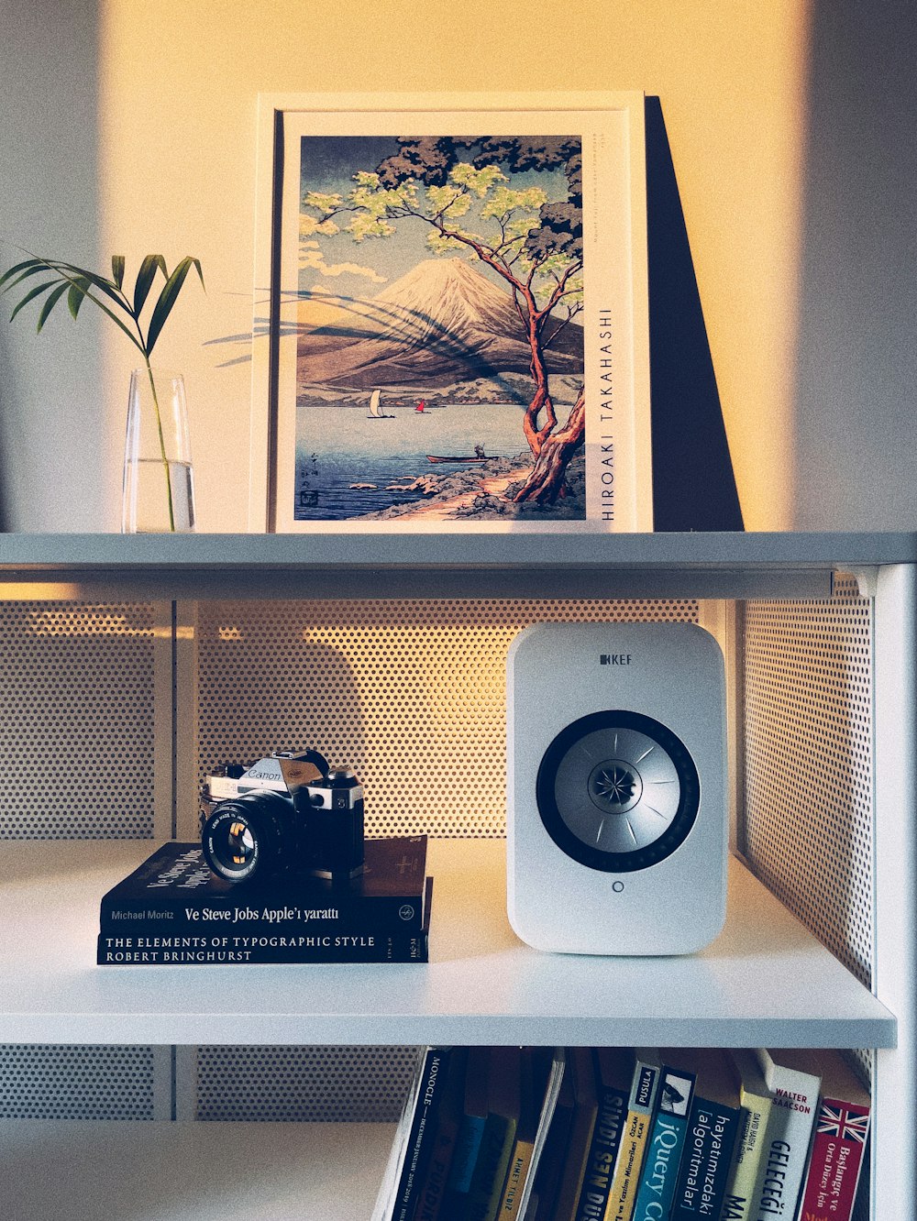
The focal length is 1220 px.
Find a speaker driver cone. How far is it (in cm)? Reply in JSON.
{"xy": [618, 790], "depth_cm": 87.4}
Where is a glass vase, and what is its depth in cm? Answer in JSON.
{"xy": [158, 456], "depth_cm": 103.8}
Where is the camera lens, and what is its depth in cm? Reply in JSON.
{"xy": [246, 834], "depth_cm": 88.2}
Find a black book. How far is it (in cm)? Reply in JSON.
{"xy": [260, 944], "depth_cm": 85.5}
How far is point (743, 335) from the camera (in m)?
1.148
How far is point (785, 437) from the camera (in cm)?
114.6
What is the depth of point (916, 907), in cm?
78.3
